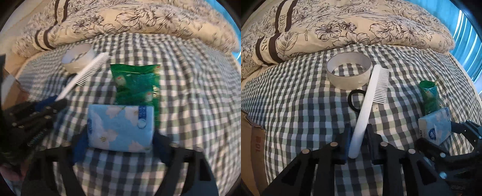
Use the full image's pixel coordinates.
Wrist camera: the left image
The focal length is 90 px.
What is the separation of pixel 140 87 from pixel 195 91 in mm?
101

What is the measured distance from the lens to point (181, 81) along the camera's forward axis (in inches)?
5.13

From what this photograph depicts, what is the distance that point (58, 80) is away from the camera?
0.585ft

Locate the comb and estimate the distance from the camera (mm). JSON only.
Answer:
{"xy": [84, 74], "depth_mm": 169}

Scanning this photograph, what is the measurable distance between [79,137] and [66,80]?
145 mm

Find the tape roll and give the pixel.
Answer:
(78, 58)

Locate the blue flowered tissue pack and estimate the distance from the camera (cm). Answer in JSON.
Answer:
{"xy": [120, 127], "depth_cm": 9.3}

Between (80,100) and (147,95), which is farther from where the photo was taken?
(80,100)

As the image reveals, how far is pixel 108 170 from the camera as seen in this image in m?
0.091

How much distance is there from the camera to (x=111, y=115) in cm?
9.5

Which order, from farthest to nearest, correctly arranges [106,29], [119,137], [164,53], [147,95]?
[106,29], [164,53], [147,95], [119,137]

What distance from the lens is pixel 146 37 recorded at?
7.94 inches

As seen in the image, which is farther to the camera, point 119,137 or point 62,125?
point 62,125

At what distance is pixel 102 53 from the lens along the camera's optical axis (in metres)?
0.187

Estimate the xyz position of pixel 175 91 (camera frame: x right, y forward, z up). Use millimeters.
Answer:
(87, 127, 16)

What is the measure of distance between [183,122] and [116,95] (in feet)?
0.329

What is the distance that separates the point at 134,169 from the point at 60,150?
84 mm

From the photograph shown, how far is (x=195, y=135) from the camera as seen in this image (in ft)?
0.295

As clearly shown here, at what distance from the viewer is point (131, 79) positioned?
11.6 centimetres

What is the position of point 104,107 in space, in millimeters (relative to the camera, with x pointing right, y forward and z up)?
(-17, 98, -7)
